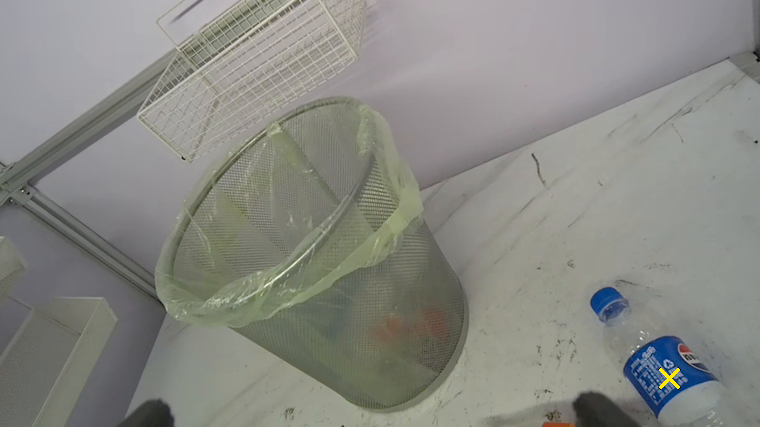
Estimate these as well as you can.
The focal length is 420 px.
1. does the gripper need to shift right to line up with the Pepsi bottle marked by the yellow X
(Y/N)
Y
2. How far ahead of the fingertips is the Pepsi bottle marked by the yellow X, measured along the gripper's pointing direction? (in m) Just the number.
0.170
